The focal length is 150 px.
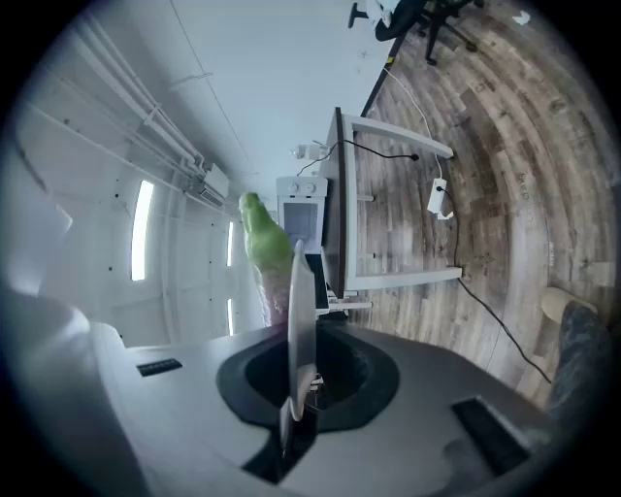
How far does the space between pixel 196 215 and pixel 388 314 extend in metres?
4.116

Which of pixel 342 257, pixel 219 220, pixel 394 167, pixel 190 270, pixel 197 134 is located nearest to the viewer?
pixel 342 257

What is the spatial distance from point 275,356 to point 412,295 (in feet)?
4.463

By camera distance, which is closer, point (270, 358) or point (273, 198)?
point (270, 358)

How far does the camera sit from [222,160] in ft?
8.769

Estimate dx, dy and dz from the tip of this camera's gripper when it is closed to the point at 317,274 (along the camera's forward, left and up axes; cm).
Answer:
(65.0, -3.5, -8.9)

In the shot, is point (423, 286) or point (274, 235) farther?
point (423, 286)

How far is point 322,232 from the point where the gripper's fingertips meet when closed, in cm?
73.4

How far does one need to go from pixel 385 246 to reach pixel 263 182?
11.886ft

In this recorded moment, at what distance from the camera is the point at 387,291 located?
146.0 cm

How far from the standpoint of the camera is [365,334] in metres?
0.080

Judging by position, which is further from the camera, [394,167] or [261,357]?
[394,167]

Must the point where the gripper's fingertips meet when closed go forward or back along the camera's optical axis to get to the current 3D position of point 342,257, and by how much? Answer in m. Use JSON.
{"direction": "forward", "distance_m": 0.422}

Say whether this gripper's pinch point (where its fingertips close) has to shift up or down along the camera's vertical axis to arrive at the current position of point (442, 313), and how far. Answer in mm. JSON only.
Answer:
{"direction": "down", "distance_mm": 390}

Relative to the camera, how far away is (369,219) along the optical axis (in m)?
1.884

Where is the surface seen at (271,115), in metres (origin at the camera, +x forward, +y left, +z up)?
(1.673, 0.600, 1.929)

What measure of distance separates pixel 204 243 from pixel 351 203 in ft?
13.167

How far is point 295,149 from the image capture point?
0.660 meters

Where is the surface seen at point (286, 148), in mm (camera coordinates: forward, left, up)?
(2439, 482, 1866)

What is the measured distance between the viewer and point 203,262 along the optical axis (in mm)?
3265

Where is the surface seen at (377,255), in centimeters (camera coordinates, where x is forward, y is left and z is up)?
(166.4, -78.3, -10.5)

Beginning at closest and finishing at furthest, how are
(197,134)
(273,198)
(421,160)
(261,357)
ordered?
(261,357) < (421,160) < (197,134) < (273,198)

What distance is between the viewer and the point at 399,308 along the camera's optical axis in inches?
48.24

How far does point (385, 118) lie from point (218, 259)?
4.858 meters

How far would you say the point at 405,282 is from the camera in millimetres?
568

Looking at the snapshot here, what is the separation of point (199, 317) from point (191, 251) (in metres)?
1.716

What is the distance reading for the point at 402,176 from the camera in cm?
116.8
